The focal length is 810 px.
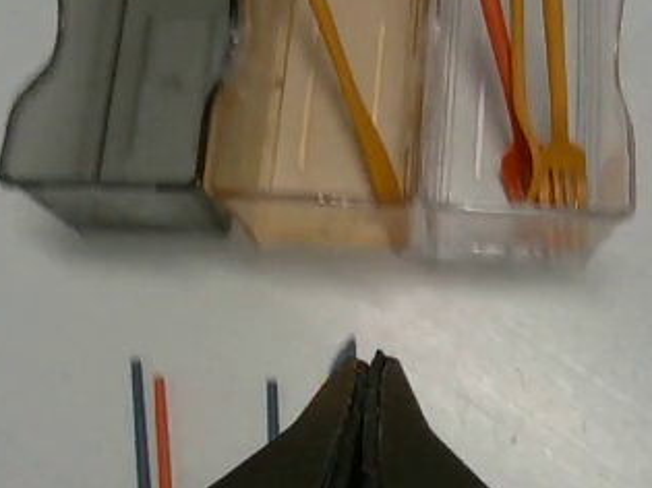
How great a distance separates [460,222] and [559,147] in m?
0.071

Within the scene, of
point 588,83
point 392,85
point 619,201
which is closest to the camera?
point 619,201

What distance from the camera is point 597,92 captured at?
1.158ft

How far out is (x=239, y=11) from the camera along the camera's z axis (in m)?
0.359

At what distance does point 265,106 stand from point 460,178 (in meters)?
0.097

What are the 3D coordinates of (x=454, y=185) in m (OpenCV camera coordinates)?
(0.060, -0.027, 0.373)

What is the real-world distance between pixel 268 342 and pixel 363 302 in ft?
0.147

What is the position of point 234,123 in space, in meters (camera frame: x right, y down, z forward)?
(-0.037, -0.050, 0.343)

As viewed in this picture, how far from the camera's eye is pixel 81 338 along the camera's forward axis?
1.200 ft

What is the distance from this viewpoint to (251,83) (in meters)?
0.365

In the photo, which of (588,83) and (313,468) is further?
(588,83)

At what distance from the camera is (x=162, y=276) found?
0.371 metres

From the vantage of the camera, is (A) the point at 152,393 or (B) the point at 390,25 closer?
(A) the point at 152,393

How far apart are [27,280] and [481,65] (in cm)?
23.2

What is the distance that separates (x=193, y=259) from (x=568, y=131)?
6.91 inches

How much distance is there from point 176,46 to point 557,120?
188mm

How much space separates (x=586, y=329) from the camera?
34.0 cm

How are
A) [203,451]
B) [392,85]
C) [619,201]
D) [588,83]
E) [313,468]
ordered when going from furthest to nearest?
[392,85], [588,83], [203,451], [619,201], [313,468]

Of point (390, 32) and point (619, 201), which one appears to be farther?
point (390, 32)

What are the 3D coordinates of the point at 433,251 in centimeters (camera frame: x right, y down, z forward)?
(4.8, 0.3, 35.5)

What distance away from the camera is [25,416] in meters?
0.357

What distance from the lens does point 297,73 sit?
39.8cm

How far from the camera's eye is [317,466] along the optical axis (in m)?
0.094
